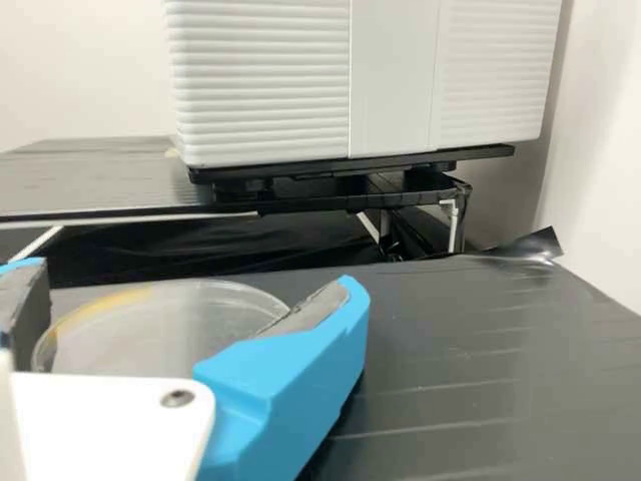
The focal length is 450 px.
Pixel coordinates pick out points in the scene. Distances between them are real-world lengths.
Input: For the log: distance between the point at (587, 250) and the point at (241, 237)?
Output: 55.6 cm.
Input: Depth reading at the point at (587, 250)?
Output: 37.9 cm.
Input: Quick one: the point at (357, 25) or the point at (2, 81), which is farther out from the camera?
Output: The point at (2, 81).
